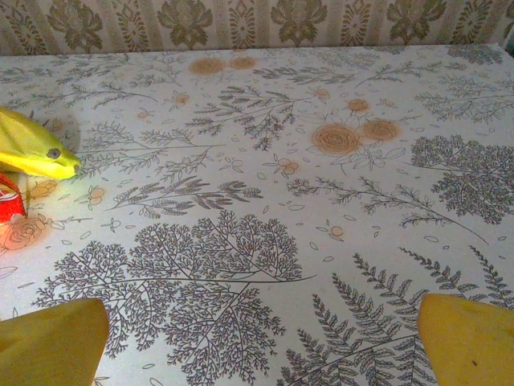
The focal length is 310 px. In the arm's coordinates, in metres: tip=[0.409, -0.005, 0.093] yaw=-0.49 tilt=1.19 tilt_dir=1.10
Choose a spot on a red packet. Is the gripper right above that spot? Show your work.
Red packet: at (11, 203)
Going straight down, the gripper lands at: (268, 377)
Offset right in the picture ≈ -0.165 m
Offset up in the picture ≈ 0.098 m
Picture right, in the arm's axes = (cos(yaw), sin(yaw)) = (cos(-0.49), sin(-0.49)) = (0.882, -0.471)
Picture up, in the arm's axes = (-sin(yaw), cos(yaw)) = (0.471, 0.882)
Move = offset right × picture right + offset up × picture up = -0.165 × (0.882, -0.471) + 0.098 × (0.471, 0.882) = (-0.099, 0.164) m
Goal = tip + move = (0.409, -0.005) + (-0.099, 0.164) = (0.310, 0.159) m
Distance to move = √((-0.099)² + 0.164²) = 0.192 m
Lined up (within 0.02 m)? 0.192 ≥ 0.02, so no
